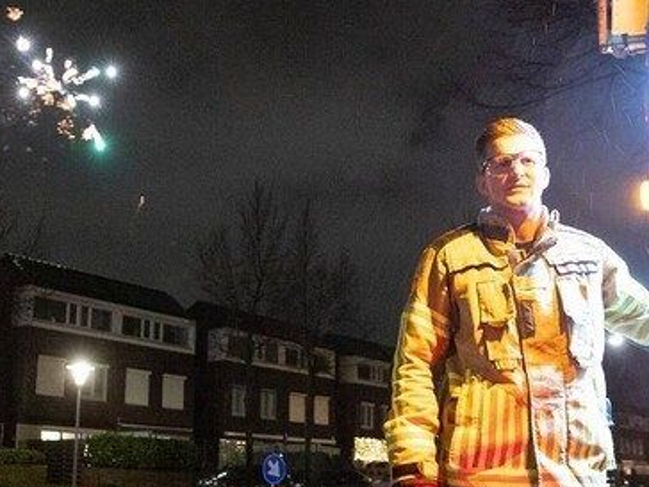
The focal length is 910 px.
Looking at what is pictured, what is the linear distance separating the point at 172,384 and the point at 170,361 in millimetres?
1190

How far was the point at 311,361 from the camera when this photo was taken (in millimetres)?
30139

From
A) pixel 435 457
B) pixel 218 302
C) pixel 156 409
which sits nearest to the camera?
pixel 435 457

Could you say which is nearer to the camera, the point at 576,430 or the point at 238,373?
the point at 576,430

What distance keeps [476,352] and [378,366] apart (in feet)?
191

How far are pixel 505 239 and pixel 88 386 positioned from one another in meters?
41.3

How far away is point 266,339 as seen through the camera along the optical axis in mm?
31164

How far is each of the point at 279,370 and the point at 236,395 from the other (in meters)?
3.06

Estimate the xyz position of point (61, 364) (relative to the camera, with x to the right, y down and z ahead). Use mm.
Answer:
(-12039, 5558, 40815)

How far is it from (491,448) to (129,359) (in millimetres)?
43139

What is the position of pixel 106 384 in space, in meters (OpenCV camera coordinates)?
(-10.47, 6.76, 42.89)

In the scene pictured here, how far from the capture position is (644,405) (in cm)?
5416

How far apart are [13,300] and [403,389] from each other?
126ft

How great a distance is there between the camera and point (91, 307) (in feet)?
141

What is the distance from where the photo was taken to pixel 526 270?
2.96 m

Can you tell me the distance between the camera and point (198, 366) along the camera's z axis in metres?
49.6

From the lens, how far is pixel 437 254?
303cm

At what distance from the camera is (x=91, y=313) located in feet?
141

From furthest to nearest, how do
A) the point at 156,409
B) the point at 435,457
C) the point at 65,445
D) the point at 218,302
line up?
1. the point at 156,409
2. the point at 65,445
3. the point at 218,302
4. the point at 435,457

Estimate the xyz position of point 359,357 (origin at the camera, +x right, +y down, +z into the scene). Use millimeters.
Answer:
(2153, 7313, 58750)

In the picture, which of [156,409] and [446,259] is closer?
[446,259]

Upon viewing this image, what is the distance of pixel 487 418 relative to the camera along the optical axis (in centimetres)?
280

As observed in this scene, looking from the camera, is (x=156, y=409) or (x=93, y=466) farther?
(x=156, y=409)
